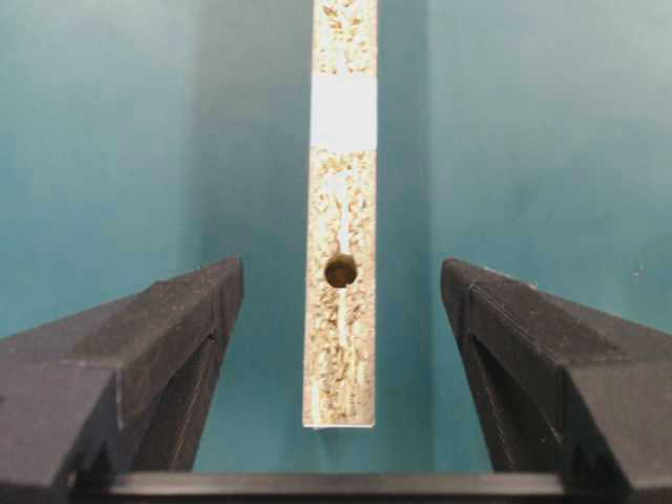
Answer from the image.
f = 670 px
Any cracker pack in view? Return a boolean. False
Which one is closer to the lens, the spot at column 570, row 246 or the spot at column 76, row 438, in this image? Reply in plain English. Looking at the spot at column 570, row 246 and the spot at column 76, row 438, what sits nearer the lens is the spot at column 76, row 438.
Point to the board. column 341, row 358
